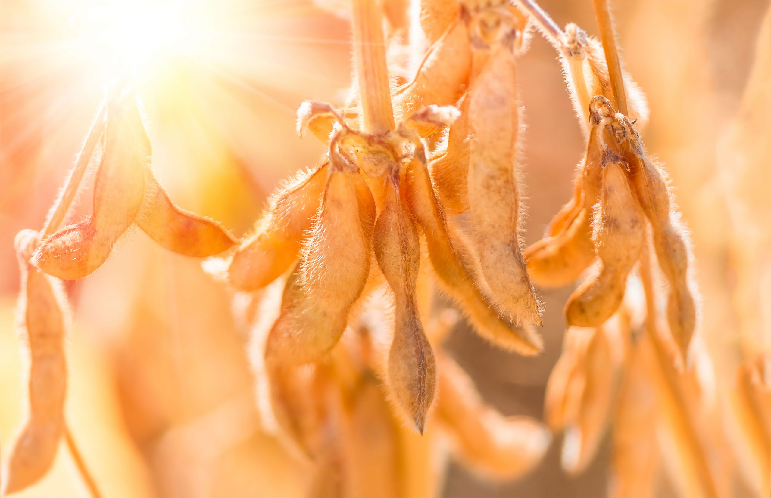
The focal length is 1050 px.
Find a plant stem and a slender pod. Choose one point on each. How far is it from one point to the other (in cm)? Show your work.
Plant stem: pixel (75, 176), depth ≈ 18.4 cm
Slender pod: pixel (498, 184), depth ≈ 17.1 cm
Offset in the image plane ≈ 7.3 cm
Depth offset = 18.4 - 17.1 = 1.3 cm
Total distance = sqrt(offset in the image plane^2 + depth offset^2) = sqrt(7.3^2 + 1.3^2) = 7.4 cm
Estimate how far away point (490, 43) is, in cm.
17.1
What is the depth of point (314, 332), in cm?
18.5
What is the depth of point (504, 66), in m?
0.168
